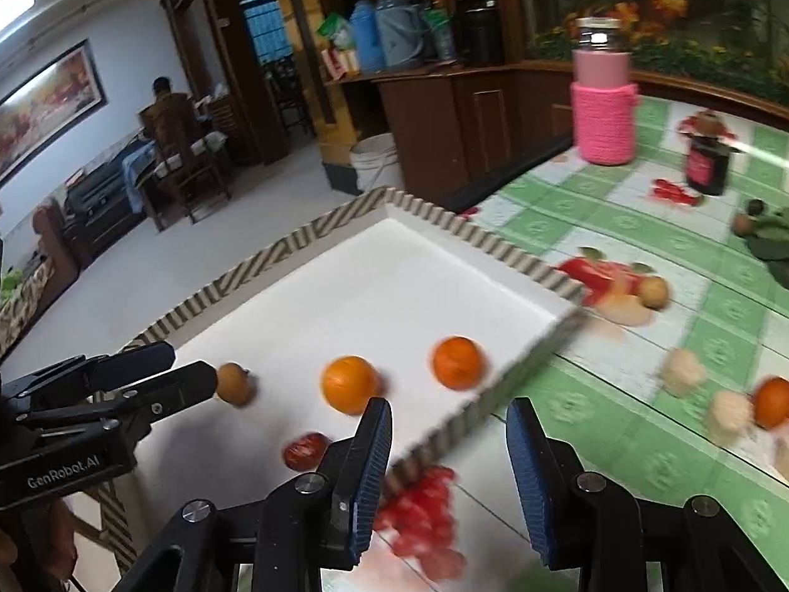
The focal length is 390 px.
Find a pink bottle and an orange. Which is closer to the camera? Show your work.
Pink bottle: at (604, 96), depth ≈ 36.1 cm
Orange: at (350, 380), depth ≈ 21.1 cm
Comparison: 21.1 < 36.1
Closer: orange
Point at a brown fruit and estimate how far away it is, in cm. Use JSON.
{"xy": [235, 385], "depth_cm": 22.8}
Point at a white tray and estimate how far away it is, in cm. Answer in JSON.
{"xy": [395, 275], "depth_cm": 31.1}
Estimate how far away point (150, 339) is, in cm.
25.4
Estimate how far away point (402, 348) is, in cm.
25.7
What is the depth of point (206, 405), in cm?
23.9
